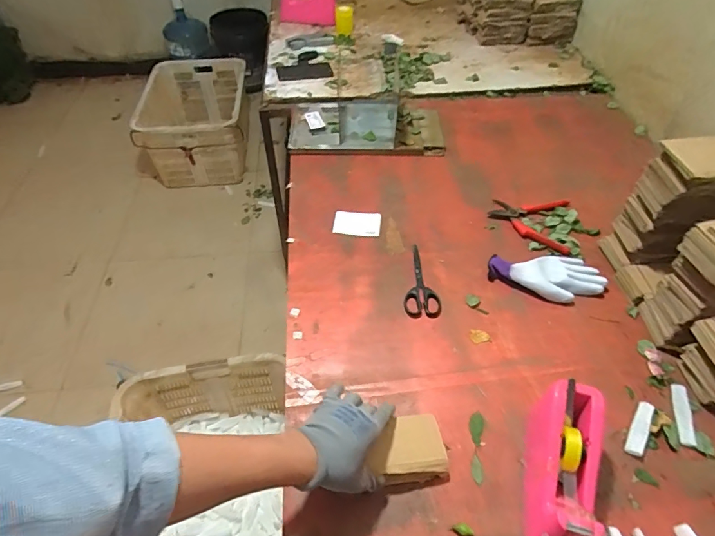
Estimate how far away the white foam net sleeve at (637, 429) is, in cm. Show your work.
Edge pixels: (647, 402), (631, 455)
Physical size across the view ≈ 8.1 cm
Apparent size = √((647 - 631)² + (455 - 402)²) = 55 px
Focal length ≈ 450 px
Depth = focal length × physical size / apparent size = 450 × 8.1 / 55 = 66.3 cm
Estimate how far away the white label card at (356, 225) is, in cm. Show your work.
Edge pixels: (333, 222), (381, 225)
Physical size across the view ≈ 10.0 cm
Apparent size = √((381 - 333)² + (225 - 222)²) = 48 px
Depth = focal length × physical size / apparent size = 450 × 10.0 / 48 = 93.8 cm
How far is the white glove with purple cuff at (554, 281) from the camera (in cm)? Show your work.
Edge pixels: (488, 272), (607, 285)
Physical size across the view ≈ 22.1 cm
Apparent size = √((607 - 488)² + (285 - 272)²) = 120 px
Depth = focal length × physical size / apparent size = 450 × 22.1 / 120 = 82.9 cm
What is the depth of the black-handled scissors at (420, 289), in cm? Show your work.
Edge pixels: (415, 244), (414, 318)
Physical size across the view ≈ 13.8 cm
Apparent size = √((415 - 414)² + (318 - 244)²) = 74 px
Depth = focal length × physical size / apparent size = 450 × 13.8 / 74 = 83.9 cm
